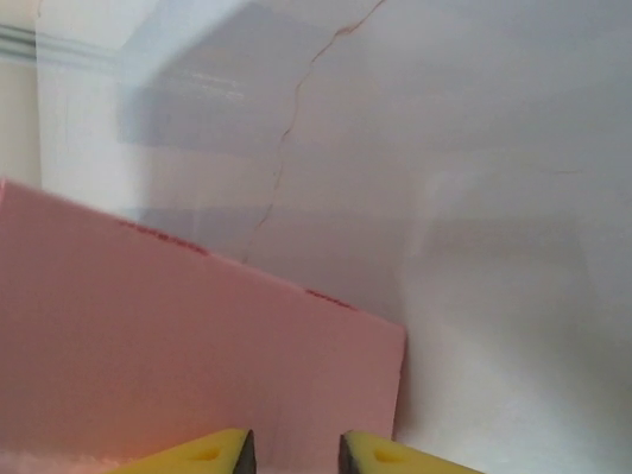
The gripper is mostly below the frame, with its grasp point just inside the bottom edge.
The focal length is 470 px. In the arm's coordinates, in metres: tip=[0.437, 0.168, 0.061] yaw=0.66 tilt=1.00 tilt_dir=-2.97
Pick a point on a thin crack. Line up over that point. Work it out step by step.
Thin crack: pixel (346, 30)
Going straight down, the gripper lands at: (440, 409)
Gap right in the picture ≈ -0.034 m
Gap up in the picture ≈ 0.108 m
Picture right, in the arm's axes = (cos(yaw), sin(yaw)) = (cos(0.66), sin(0.66)) = (0.790, 0.613)
Picture up, in the arm's axes = (-sin(yaw), cos(yaw)) = (-0.613, 0.790)
Move = gap right · picture right + gap up · picture up = -0.034 · (0.790, 0.613) + 0.108 · (-0.613, 0.790) = (-0.093, 0.064) m
Goal = tip + move = (0.437, 0.168) + (-0.093, 0.064) = (0.344, 0.232) m
Distance to move = √((-0.093)² + 0.064²) = 0.113 m
Lined up before moving (within 0.02 m)? 0.113 ≥ 0.02, so no
